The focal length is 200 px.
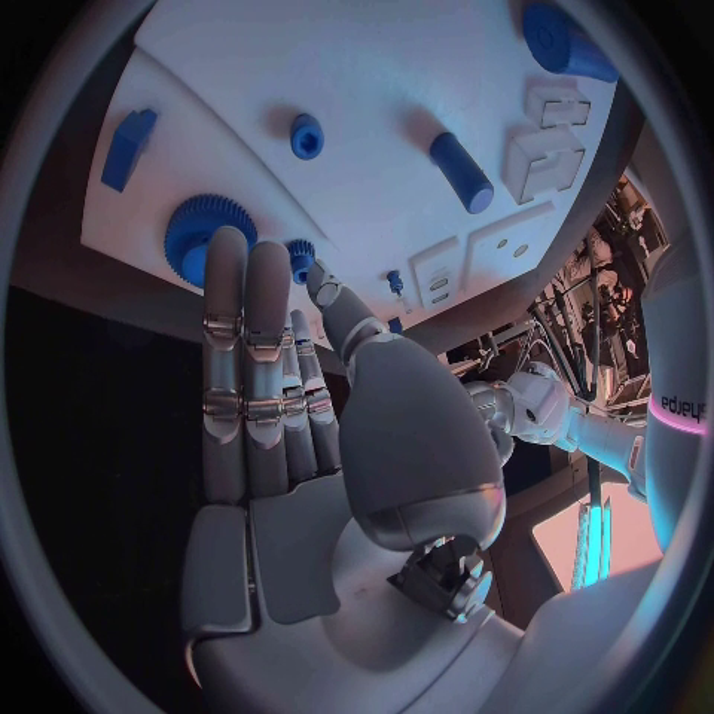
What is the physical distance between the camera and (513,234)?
15.8 centimetres

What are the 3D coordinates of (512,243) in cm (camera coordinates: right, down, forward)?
(18.3, -10.4, 17.1)

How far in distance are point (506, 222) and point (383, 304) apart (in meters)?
0.161

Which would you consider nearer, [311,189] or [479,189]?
[479,189]

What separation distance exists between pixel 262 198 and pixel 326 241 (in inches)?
2.16

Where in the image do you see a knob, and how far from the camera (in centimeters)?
[308, 137], 5.7 centimeters

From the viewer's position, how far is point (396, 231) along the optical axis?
145 mm

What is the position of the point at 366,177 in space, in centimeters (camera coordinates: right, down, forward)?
(0.8, -7.7, 9.1)

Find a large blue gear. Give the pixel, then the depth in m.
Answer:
[191, 237], 0.080 m

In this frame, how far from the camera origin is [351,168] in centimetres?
8.5

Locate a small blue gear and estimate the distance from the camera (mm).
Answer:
(304, 258), 130 mm

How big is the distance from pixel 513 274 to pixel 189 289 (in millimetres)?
413

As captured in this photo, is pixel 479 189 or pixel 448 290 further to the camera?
pixel 448 290

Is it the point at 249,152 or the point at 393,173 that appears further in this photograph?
the point at 393,173

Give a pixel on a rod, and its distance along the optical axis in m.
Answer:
(463, 170), 0.068 m

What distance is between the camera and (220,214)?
82 mm

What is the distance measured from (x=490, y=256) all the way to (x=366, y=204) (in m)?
0.173

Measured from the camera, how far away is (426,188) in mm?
103

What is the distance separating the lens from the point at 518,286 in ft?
1.009

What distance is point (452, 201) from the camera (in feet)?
0.424

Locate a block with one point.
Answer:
(131, 146)

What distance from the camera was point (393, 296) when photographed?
0.780 ft
